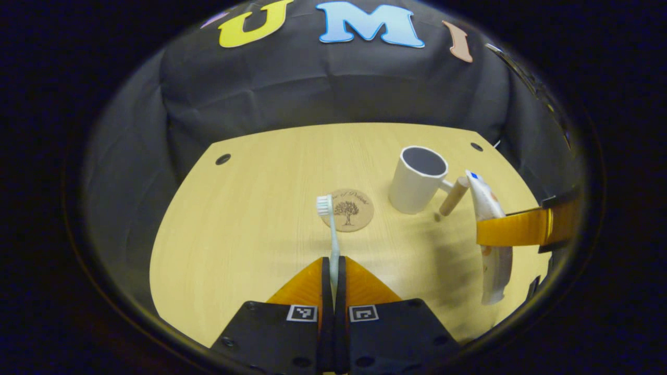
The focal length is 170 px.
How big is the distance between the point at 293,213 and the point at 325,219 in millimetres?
62

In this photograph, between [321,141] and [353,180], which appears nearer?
[353,180]

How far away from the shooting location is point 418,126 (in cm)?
53.9

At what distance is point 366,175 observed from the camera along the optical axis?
35.7cm

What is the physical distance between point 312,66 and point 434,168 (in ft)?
1.935

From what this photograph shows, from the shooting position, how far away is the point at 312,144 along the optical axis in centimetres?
45.0

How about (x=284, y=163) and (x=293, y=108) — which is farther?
(x=293, y=108)

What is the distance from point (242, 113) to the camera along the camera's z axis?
1.832 feet

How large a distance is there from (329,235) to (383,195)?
140 millimetres

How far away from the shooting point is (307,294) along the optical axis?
81 mm

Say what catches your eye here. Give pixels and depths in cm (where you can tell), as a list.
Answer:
- wooden desktop (249,219): 28.2 cm
- round brown coaster (348,209): 28.8 cm
- wooden handle (454,197): 20.3 cm
- toothpaste tube (497,266)
- pale toothbrush (335,249)
- white cup (417,179): 21.8 cm

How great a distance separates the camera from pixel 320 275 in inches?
4.20

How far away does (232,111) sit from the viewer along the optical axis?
0.540m

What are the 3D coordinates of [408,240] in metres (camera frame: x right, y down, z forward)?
(0.127, 0.097, 0.246)

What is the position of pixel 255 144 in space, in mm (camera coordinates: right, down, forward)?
(-252, -168, 475)

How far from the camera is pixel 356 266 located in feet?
0.398

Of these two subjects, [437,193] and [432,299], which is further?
[437,193]

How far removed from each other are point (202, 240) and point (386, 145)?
533mm
